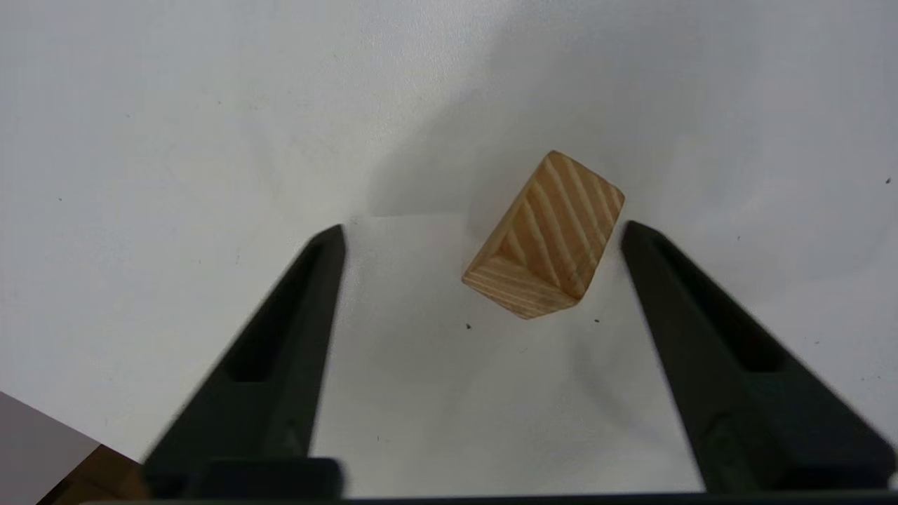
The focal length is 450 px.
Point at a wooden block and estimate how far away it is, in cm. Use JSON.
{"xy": [544, 238], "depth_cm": 11.4}
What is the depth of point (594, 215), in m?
0.119
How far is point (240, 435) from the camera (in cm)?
6.6
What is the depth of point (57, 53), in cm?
13.1
